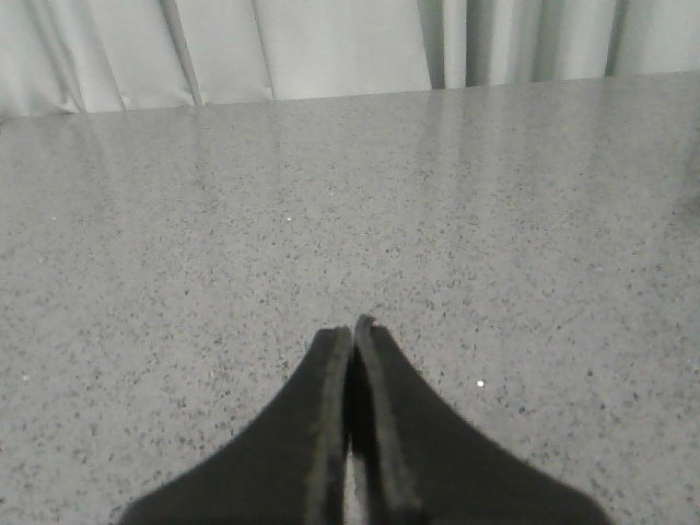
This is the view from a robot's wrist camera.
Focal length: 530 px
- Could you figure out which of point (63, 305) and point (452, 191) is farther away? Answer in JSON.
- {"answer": "point (452, 191)"}
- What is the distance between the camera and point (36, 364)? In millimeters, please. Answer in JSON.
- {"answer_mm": 275}
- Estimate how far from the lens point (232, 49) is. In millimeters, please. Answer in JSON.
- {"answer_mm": 626}
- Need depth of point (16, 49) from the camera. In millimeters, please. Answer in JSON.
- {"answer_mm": 626}
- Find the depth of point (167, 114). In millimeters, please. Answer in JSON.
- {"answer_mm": 643}
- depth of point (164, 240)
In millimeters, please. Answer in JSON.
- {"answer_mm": 380}
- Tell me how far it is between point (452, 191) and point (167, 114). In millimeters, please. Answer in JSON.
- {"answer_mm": 389}
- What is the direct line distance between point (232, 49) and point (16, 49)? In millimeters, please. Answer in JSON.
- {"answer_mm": 249}
